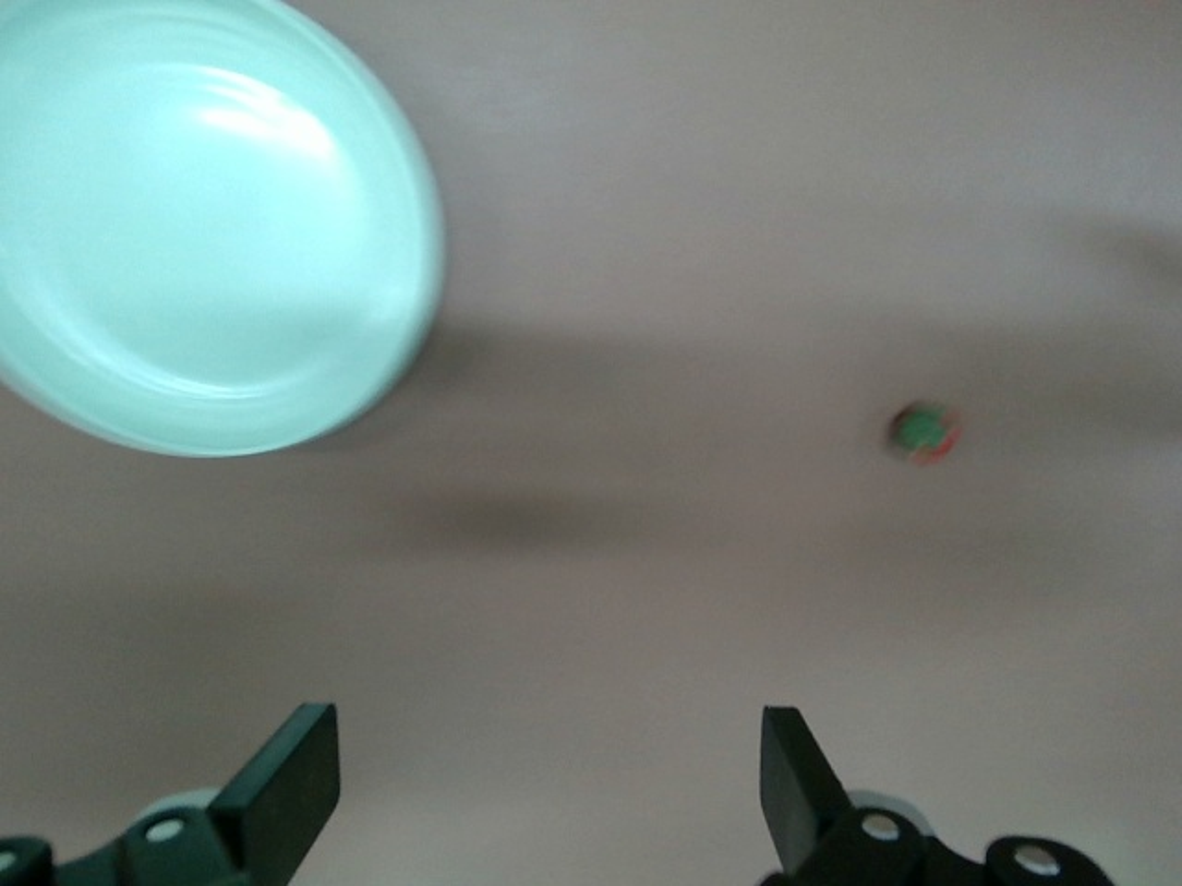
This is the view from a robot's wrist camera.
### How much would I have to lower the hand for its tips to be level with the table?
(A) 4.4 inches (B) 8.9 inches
B

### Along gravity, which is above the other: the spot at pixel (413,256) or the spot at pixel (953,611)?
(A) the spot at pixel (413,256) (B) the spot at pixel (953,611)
A

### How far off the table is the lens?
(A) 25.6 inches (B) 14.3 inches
B

